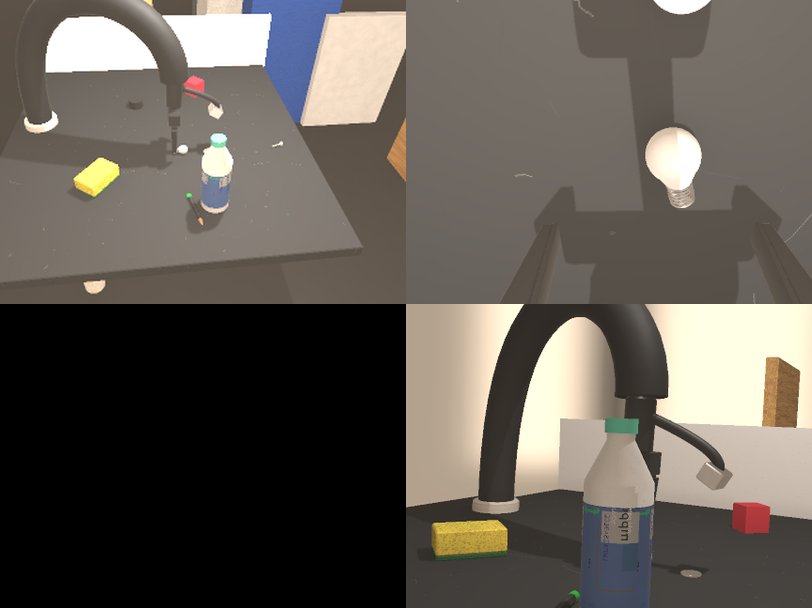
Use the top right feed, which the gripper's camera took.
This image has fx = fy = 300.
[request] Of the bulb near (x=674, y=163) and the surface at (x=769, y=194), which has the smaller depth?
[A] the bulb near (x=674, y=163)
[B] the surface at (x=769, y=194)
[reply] A
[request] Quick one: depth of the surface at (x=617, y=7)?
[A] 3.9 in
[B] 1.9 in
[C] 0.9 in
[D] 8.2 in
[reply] A
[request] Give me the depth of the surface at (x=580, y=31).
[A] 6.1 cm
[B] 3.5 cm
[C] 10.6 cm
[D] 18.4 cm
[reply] C
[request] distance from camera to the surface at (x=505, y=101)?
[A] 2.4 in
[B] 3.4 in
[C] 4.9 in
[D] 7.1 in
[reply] C
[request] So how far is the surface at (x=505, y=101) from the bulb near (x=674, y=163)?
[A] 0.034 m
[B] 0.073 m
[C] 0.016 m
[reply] B
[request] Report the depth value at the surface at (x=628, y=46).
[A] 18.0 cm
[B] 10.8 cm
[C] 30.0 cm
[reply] B
